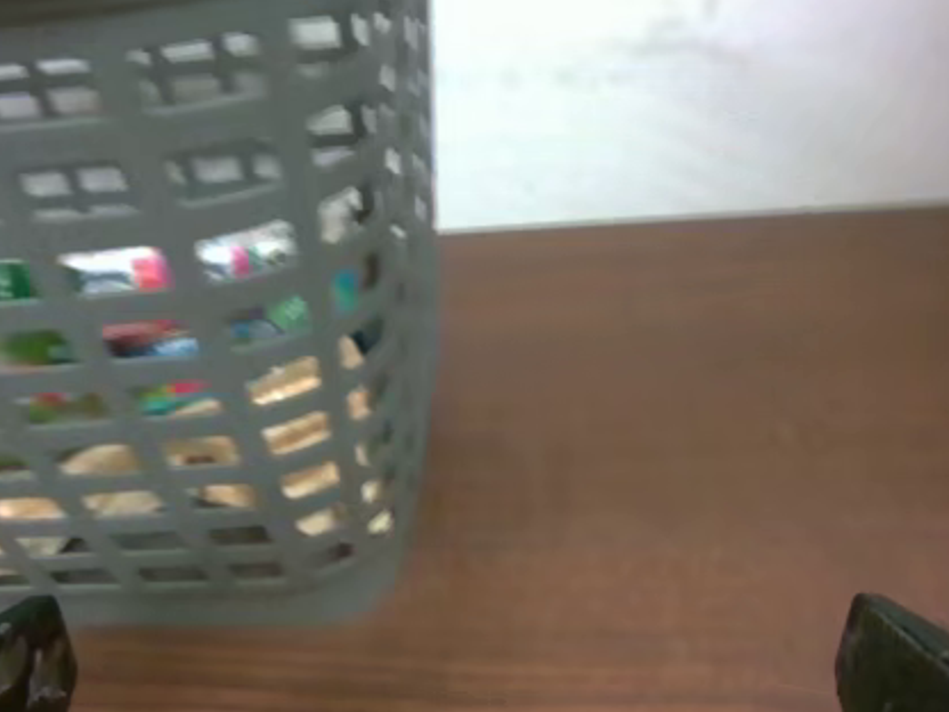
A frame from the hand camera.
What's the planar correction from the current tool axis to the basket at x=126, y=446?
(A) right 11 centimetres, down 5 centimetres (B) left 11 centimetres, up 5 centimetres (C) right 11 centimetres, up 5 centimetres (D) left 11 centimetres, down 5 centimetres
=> (D)
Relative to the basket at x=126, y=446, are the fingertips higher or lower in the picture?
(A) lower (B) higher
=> (A)
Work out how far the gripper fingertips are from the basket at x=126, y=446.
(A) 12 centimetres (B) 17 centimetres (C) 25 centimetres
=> (B)
